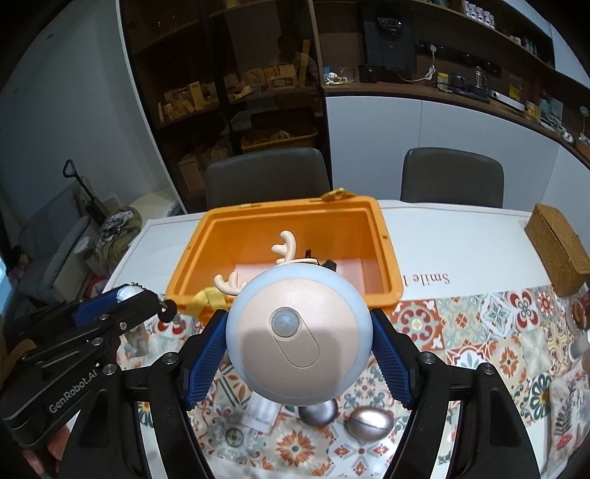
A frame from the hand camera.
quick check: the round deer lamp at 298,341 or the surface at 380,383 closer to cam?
the round deer lamp at 298,341
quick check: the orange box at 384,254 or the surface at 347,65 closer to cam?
the orange box at 384,254
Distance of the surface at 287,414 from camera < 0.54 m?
yes
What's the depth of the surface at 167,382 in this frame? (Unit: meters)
0.061 m
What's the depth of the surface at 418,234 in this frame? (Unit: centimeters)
47.1 cm
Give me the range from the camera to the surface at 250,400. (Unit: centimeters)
28.1 cm
